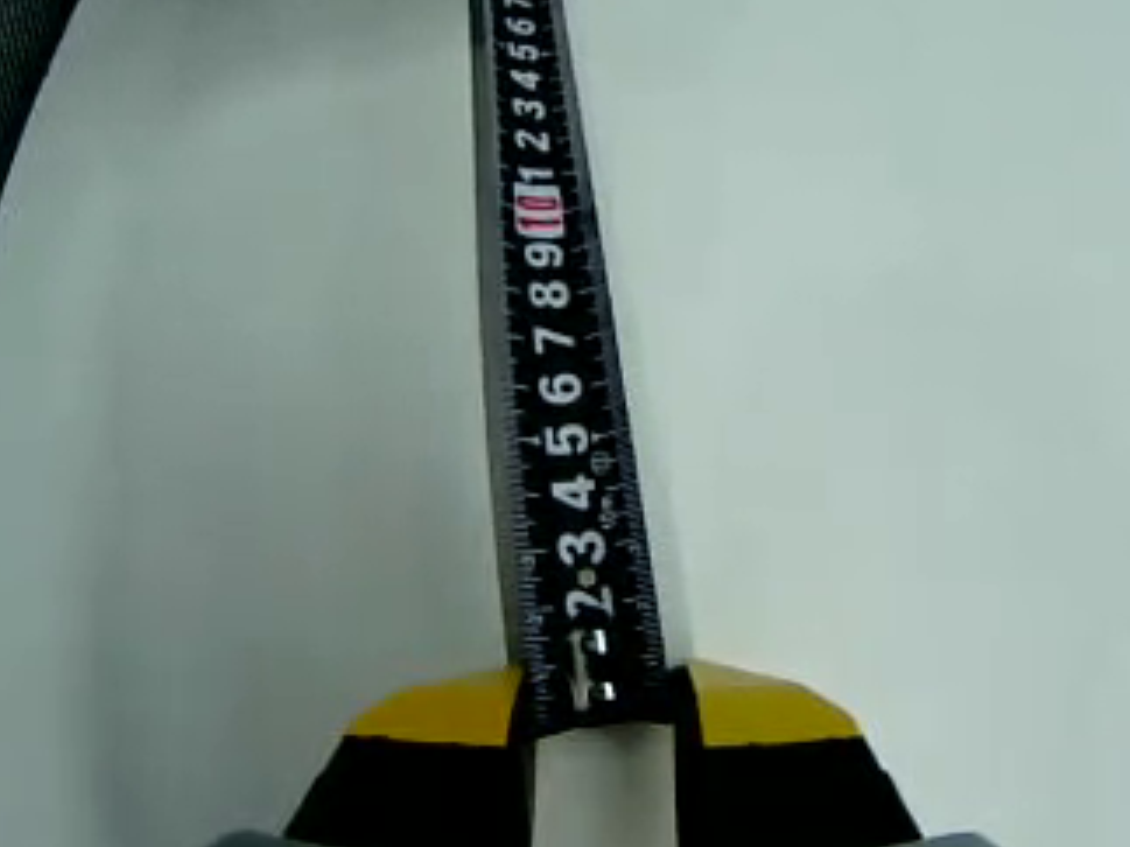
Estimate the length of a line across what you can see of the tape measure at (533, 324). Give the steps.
Actual span ≈ 2.4 cm
Edges: (486, 331), (611, 314)
Span in pixels = √((611 − 486)² + (331 − 314)²) = 126 px
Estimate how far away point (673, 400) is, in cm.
14.8
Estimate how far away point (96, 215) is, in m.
0.173
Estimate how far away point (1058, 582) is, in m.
0.127
